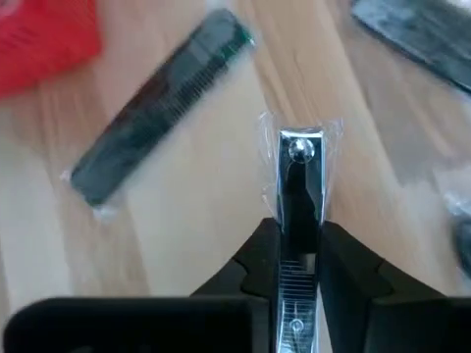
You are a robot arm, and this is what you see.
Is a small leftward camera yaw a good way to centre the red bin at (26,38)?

Yes

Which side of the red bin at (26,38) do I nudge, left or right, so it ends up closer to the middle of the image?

Left

